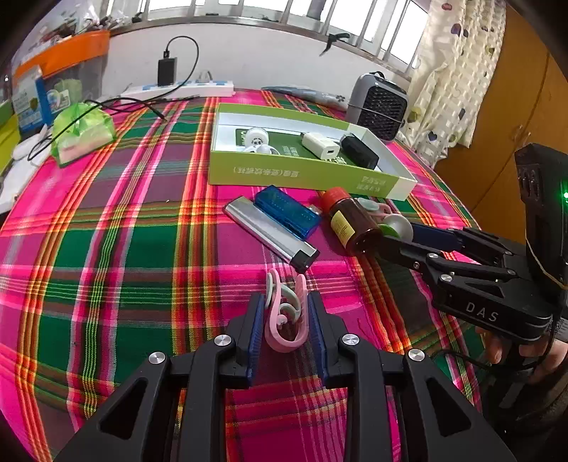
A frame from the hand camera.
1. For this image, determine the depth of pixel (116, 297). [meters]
0.105 m
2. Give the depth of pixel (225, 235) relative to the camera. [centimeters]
15.6 cm
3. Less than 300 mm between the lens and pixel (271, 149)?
Yep
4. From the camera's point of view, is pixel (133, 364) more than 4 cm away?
Yep
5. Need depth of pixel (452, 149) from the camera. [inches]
31.2 in
